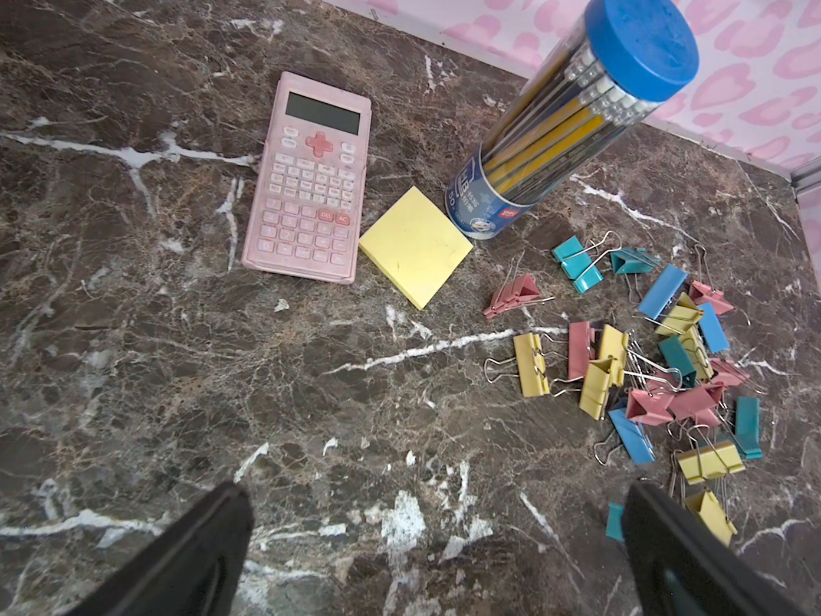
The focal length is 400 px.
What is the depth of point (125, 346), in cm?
25.5
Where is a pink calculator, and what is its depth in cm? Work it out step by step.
Pixel: (313, 184)
Endpoints: (296, 275), (332, 87)
Span in pixels = √((332 − 296)² + (275 − 87)²) = 191 px
Real span ≈ 16.2 cm
Depth = focal length × real span / span in pixels = 400 × 16.2 / 191 = 33.9 cm
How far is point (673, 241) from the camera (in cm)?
49.2
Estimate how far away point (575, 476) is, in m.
0.354
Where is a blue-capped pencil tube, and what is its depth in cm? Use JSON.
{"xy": [575, 110], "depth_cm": 23.3}
